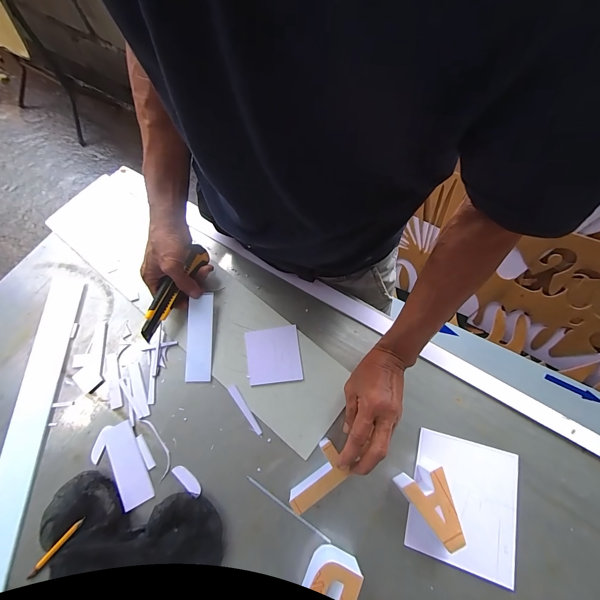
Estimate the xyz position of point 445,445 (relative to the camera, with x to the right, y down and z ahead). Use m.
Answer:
(0.206, 0.206, 0.406)

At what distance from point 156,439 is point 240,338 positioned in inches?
7.24

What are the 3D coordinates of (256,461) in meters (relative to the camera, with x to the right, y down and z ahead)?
(-0.062, 0.230, 0.407)

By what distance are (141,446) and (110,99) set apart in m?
2.066

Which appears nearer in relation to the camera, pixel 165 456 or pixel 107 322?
pixel 165 456

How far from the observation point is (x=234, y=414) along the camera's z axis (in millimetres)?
423

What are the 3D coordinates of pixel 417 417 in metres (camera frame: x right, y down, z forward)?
(0.176, 0.176, 0.431)

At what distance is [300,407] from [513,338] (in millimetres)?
1128

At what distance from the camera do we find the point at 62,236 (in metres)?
0.511

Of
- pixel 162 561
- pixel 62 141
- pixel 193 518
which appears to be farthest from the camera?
pixel 62 141

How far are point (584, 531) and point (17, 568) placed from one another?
74.4 cm

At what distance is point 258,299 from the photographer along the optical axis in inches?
18.85

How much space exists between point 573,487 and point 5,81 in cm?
310.5

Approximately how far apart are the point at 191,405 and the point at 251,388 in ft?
0.302

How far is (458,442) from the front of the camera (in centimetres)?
40.6

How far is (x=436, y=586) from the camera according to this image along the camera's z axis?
364 mm

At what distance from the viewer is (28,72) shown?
1675 millimetres

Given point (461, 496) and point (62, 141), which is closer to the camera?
point (461, 496)

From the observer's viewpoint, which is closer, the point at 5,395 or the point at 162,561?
the point at 162,561

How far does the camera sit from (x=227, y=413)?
42.4 cm

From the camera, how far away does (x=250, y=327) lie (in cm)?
45.9

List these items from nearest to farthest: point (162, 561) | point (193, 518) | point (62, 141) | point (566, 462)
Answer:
point (162, 561) → point (193, 518) → point (566, 462) → point (62, 141)

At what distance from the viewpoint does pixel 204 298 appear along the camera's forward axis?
0.454 m
